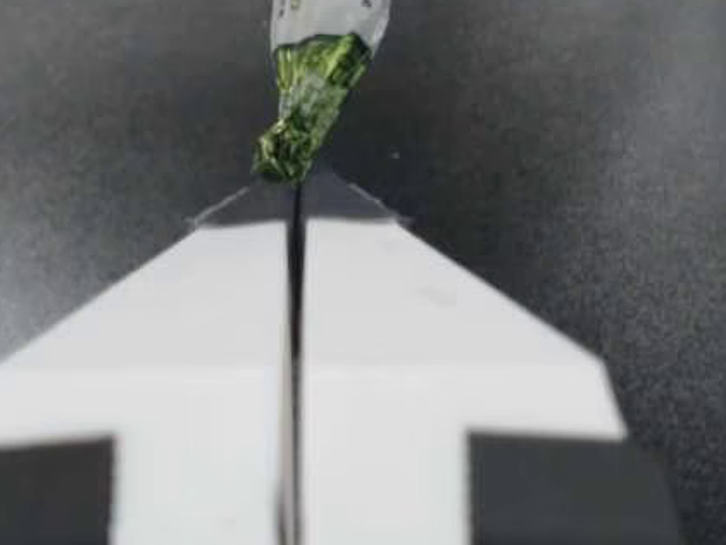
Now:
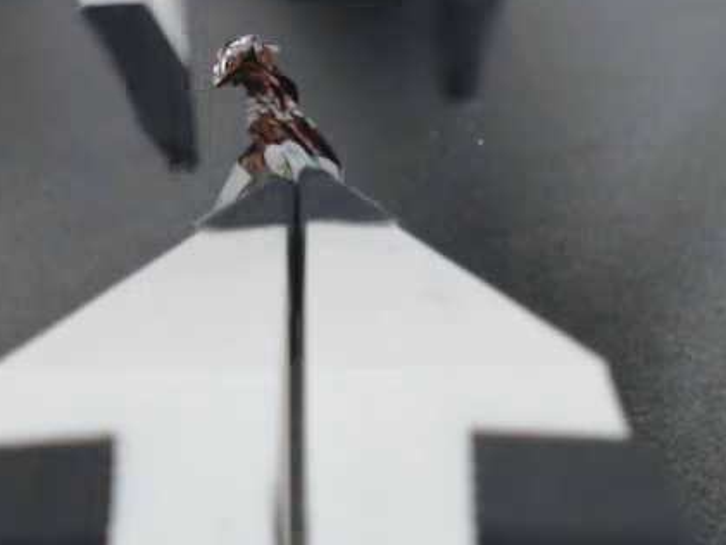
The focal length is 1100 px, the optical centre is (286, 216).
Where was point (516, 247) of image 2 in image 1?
[479, 38]
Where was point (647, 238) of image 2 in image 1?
[604, 38]
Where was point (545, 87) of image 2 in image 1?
out of view
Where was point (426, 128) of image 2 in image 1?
out of view
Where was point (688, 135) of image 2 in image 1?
out of view
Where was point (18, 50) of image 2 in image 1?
out of view
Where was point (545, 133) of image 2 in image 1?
out of view
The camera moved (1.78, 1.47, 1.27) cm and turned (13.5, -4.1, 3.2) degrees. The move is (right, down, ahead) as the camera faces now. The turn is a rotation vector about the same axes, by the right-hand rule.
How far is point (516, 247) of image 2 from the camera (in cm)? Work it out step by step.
Same point in image 1: (479, 38)
Lens distortion: small
Without the rotation = (479, 38) rotated by (-13.5, 4.1, -3.2) degrees = (556, 285)
Disparity in x = 556 - 516 = 40 px
Pixels from centre = 556 - 286 = 270 px
Depth = (focal length * move right - pixels from centre * move ahead) / disparity = (1100 * 1.78 - 270 * 1.27) / 40 = (1958 - 342.9) / 40 = 1615.1 / 40 = 40.4 cm
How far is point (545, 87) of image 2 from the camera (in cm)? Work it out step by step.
Same point in image 1: out of view, so can't triangulate
Depth by eye: about 44.9 cm
